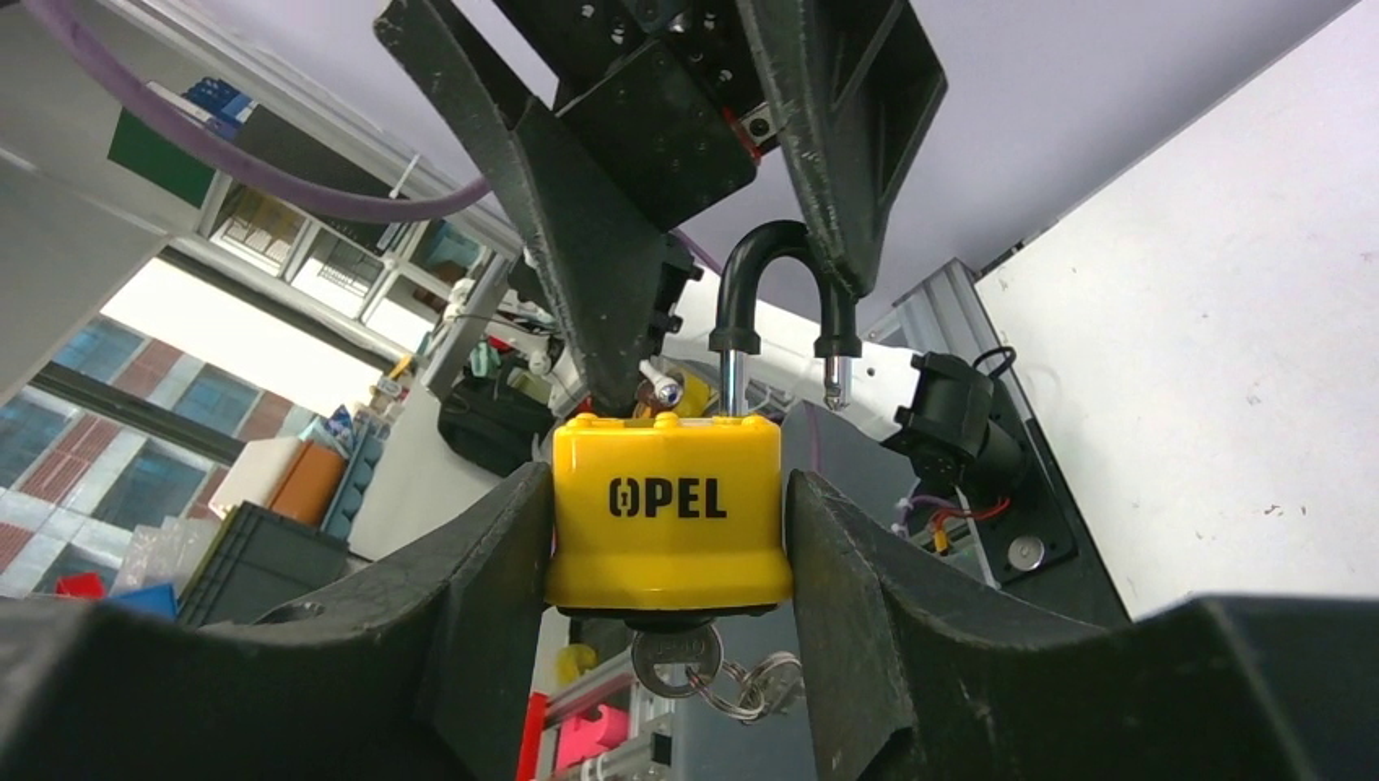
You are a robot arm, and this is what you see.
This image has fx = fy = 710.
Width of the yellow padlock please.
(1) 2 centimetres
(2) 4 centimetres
(2) 4 centimetres
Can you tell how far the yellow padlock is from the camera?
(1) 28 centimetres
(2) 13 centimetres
(2) 13 centimetres
